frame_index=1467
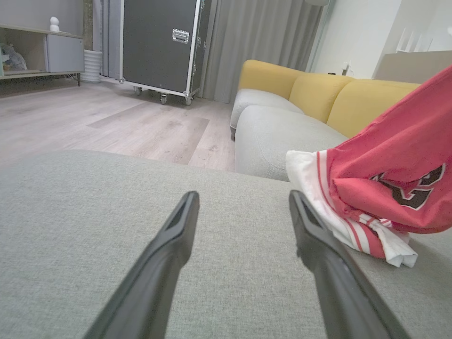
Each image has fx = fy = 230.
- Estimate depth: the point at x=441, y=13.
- 143 cm.
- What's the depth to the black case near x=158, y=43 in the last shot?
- 231 cm.
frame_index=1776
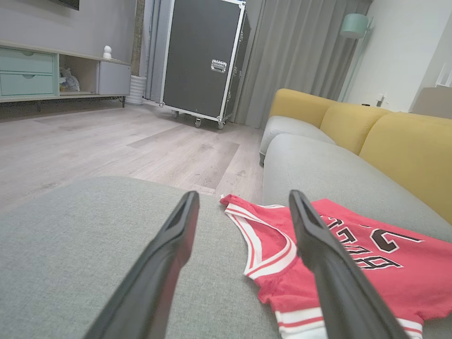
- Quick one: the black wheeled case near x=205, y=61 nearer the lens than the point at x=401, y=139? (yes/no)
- No.
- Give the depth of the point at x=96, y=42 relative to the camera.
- 253 cm.
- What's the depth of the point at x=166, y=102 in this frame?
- 260 cm.
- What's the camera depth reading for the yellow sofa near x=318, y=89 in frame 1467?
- 185 cm.
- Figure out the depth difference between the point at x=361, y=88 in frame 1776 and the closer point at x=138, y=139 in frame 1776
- 73 cm.
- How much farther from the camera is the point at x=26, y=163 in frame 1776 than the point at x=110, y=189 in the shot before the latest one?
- 81 cm.
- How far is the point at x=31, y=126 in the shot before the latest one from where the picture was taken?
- 137 cm.
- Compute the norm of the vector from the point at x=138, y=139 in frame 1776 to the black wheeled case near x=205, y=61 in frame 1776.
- 117 cm.
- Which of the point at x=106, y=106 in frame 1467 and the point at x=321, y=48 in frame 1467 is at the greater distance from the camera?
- The point at x=321, y=48 in frame 1467.
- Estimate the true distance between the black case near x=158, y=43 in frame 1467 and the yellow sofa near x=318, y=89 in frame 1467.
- 159 cm.
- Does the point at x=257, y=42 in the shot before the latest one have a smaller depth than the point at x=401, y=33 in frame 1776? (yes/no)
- No.
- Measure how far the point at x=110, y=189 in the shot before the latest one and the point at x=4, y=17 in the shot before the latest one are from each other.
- 261 cm.
